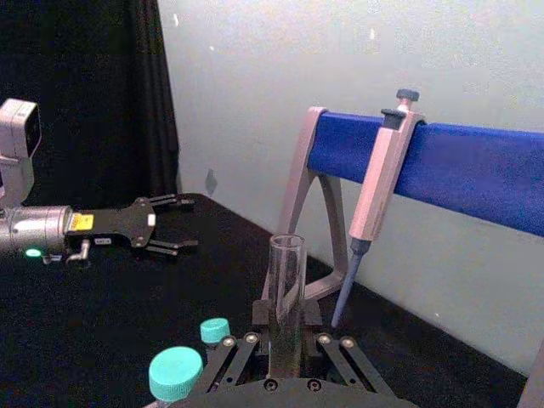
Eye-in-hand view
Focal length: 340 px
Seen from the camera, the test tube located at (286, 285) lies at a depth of 5.4 in.
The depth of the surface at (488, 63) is 13.2 in.
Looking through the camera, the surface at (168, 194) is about 42.3 in away.
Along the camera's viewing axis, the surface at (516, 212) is 9.2 in out.
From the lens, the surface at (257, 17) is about 23.9 in away.
